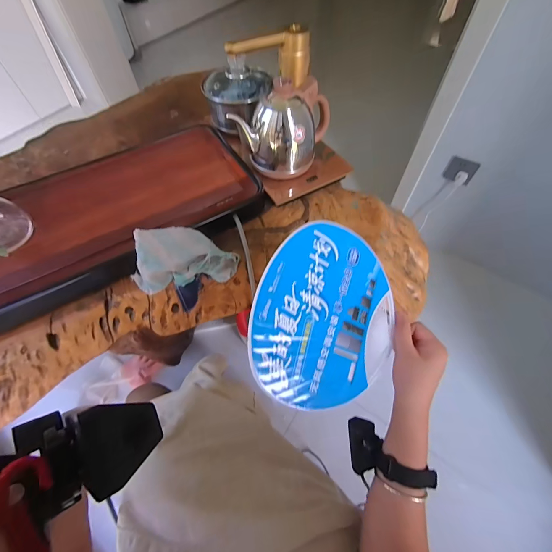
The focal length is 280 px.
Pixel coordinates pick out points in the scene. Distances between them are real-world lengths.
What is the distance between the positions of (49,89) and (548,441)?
314.9 centimetres

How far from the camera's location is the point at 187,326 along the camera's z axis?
22.98 inches

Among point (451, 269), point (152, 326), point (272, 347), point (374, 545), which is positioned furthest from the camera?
point (451, 269)

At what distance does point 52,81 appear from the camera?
5.906 feet

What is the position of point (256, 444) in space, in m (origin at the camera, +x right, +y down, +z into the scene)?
(-0.028, 0.247, 0.420)

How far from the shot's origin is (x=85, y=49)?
1.643 m

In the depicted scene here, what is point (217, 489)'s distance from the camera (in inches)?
13.84

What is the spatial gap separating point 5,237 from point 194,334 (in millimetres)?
618

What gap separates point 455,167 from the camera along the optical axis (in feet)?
3.169

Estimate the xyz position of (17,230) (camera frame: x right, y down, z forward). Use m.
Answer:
(-0.458, -0.080, 0.497)

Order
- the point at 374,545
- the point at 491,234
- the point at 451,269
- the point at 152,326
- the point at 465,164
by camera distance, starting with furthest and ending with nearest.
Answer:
1. the point at 451,269
2. the point at 491,234
3. the point at 465,164
4. the point at 152,326
5. the point at 374,545

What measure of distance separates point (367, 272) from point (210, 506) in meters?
0.344

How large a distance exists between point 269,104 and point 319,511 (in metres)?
0.631

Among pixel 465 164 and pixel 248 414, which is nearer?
pixel 248 414

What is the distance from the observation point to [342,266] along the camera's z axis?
14.69 inches

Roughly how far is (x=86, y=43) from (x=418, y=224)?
2088 mm

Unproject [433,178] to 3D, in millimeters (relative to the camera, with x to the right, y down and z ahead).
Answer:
(579, -359, 1042)

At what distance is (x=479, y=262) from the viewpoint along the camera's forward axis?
1134 mm

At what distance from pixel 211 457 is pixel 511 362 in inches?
51.25

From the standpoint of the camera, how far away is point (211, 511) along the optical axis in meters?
0.330

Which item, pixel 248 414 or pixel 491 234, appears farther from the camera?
pixel 491 234

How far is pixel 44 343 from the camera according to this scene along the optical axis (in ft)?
1.544

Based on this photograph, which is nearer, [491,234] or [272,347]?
[272,347]
